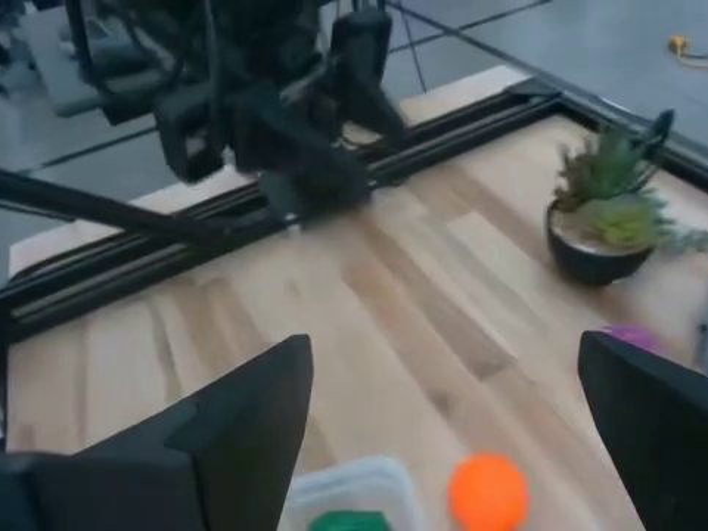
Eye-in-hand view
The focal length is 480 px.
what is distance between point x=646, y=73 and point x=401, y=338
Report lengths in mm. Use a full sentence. A straight line from point x=646, y=73 to point x=401, y=338 would be 2767 millimeters long.
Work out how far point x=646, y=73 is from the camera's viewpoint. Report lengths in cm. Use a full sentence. The camera is separated from point x=646, y=73 by 244.8 centimeters.
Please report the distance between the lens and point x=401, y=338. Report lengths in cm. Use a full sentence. Point x=401, y=338 sits 43.8 centimeters from the camera.
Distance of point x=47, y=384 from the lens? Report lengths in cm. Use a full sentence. Point x=47, y=384 lies at roughly 46.9 centimeters from the camera.
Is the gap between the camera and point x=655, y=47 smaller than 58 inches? no
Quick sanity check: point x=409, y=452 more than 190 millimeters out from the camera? yes
